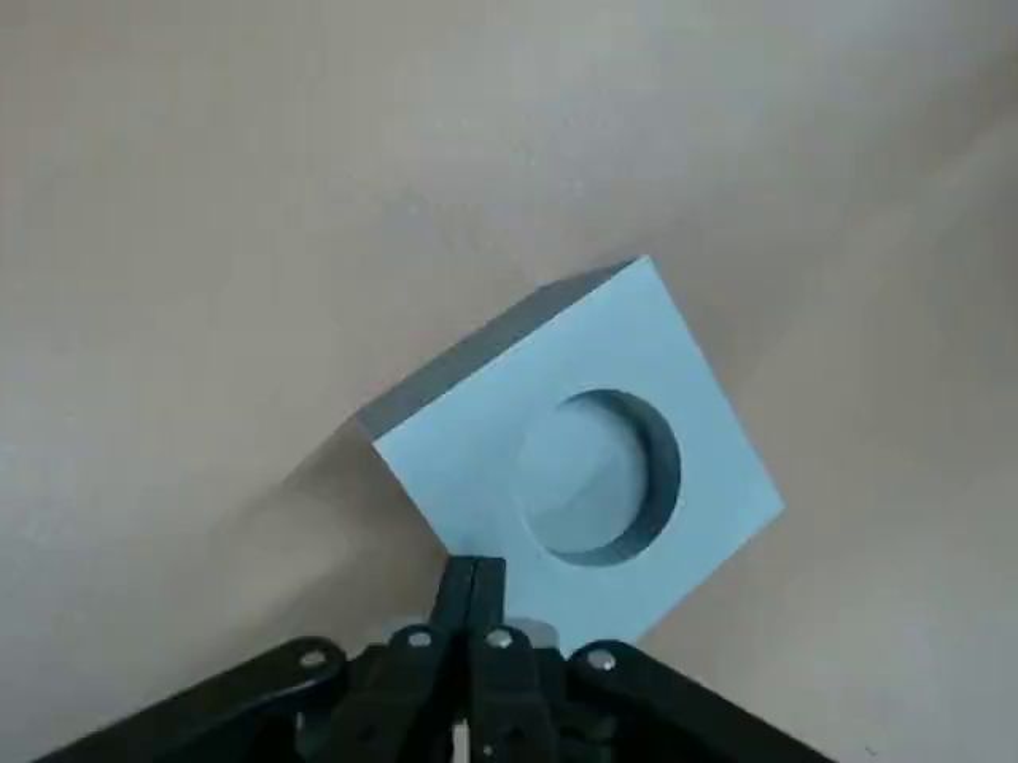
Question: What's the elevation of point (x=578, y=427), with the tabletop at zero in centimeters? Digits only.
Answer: 6.6

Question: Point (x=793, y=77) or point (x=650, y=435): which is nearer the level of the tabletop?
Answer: point (x=793, y=77)

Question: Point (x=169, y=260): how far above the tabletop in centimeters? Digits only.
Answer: 0.0

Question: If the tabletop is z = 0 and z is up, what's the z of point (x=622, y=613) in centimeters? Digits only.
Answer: 8.1

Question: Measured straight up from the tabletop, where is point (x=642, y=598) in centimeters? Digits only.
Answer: 8.1

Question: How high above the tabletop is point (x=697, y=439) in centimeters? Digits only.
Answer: 7.9

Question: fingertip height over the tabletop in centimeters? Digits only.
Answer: 8.7

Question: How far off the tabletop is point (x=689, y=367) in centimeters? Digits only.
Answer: 7.8

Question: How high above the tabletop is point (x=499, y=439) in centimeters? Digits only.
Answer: 7.9

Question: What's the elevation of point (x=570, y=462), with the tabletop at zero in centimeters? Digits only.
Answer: 6.7

